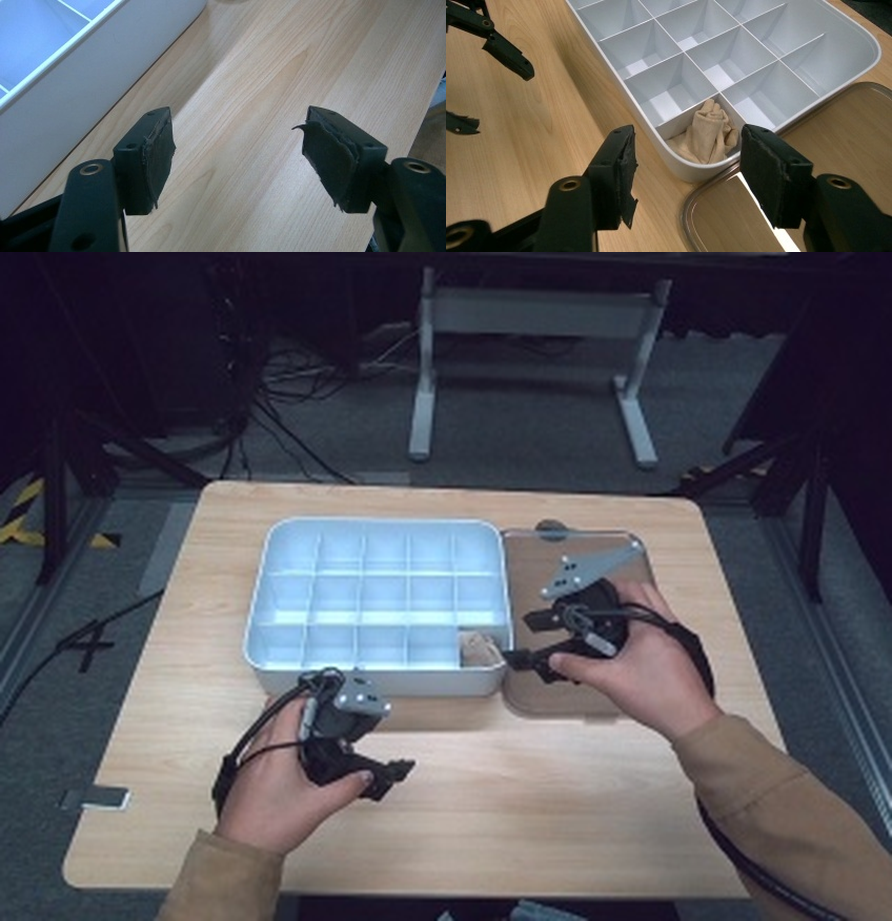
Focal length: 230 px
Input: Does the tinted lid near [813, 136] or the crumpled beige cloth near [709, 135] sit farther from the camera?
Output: The tinted lid.
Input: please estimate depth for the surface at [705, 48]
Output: 0.263 metres.
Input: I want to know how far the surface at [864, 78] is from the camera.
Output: 0.297 metres.
